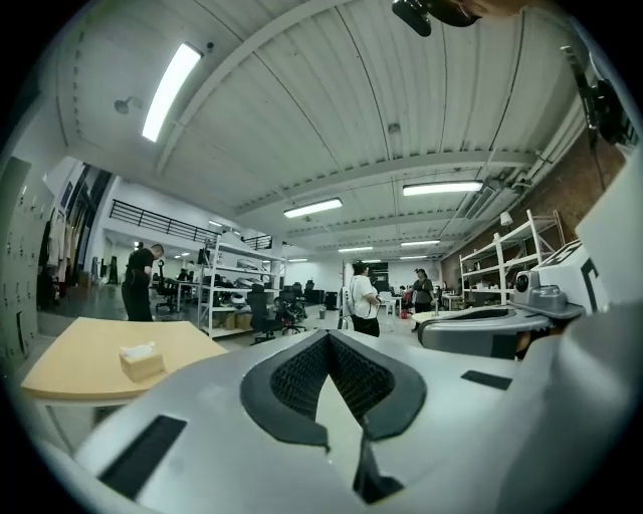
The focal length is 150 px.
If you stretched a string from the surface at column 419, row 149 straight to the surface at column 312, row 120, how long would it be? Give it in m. ~1.355 meters.
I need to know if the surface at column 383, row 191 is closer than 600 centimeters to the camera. Yes.
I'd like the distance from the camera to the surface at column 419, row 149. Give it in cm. ~153.0 centimeters.
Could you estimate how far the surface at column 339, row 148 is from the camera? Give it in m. ~1.677 meters.
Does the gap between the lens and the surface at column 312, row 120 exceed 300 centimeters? No.
